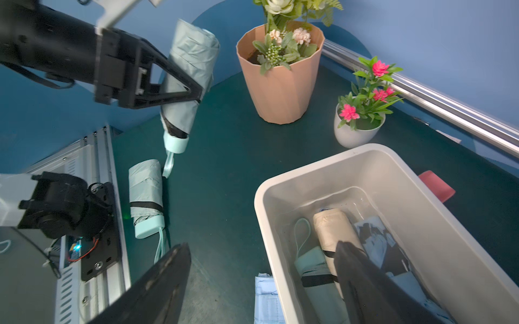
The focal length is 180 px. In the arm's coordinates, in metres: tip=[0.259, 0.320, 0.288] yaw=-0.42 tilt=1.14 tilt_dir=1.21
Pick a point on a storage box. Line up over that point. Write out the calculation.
Storage box: at (363, 181)
Where the gripper would land: (277, 286)
Gap right in the picture: about 0.160 m
Gap up in the picture: about 0.154 m
Picture right, in the arm's axes = (cos(yaw), sin(yaw)) = (cos(-0.42), sin(-0.42)) = (0.913, -0.408)
Picture up, in the arm's axes = (-sin(yaw), cos(yaw)) = (0.408, 0.913)
Move = gap right * picture right + gap up * picture up = 0.160 * (0.913, -0.408) + 0.154 * (0.408, 0.913) = (0.209, 0.075) m
Goal = tip + move = (0.259, 0.320) + (0.209, 0.075) = (0.468, 0.395) m
Length of the move = sqrt(0.209^2 + 0.075^2) = 0.222 m
Lined up before moving (within 0.02 m)? 0.222 >= 0.02, so no
